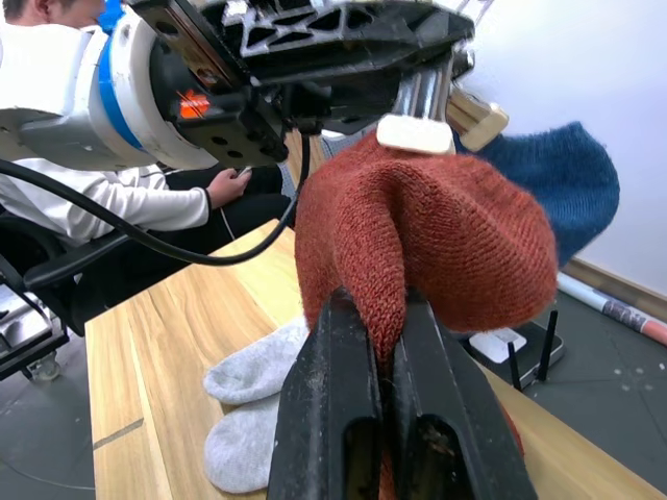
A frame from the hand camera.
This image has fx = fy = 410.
Prompt: In this image, which is closer: the spot at pixel 485,188 or the spot at pixel 152,431?
Response: spot at pixel 485,188

Prompt: In this image, which is closer: the rust-red sock located at 438,240 or the spot at pixel 92,94?
Response: rust-red sock located at 438,240

Prompt: In this image, which is closer: the spot at pixel 271,24 or the spot at pixel 418,200?
Response: spot at pixel 418,200

Prompt: In this image, which is closer: the spot at pixel 65,154 or the spot at pixel 201,353?
Response: spot at pixel 65,154

Prompt: how far is the spot at pixel 485,188 from the spot at pixel 152,431 in real life
Report lengths in cm. Leave out the unit.
Response: 37.8

